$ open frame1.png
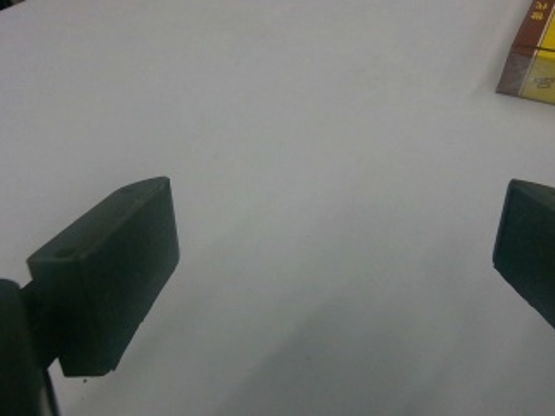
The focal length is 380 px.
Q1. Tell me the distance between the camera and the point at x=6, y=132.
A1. 23.7 centimetres

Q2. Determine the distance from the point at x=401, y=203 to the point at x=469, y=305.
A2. 4.9 centimetres

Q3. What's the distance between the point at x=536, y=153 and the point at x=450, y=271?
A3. 7.5 centimetres

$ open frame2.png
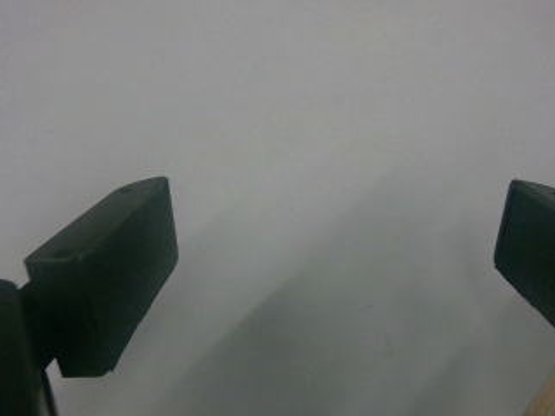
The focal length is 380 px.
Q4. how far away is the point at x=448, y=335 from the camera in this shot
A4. 10.7 centimetres

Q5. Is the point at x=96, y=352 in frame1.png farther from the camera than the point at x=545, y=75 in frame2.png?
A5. No

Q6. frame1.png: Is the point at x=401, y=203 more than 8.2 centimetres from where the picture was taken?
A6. Yes

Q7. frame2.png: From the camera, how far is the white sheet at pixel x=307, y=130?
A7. 16.1 centimetres

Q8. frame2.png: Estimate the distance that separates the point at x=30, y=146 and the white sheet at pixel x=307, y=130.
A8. 13.2 centimetres

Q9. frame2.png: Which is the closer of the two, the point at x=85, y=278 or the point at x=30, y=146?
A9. The point at x=85, y=278

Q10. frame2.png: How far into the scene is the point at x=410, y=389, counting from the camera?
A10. 10.1 centimetres

